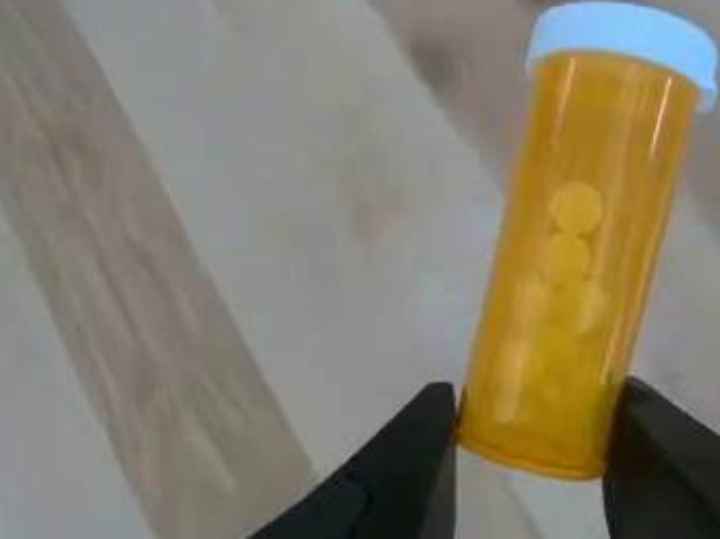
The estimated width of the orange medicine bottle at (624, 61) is 2 cm.
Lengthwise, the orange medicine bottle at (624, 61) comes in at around 6 cm.
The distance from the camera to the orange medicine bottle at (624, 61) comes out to 9 cm.
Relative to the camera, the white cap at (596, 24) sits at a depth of 10 cm.
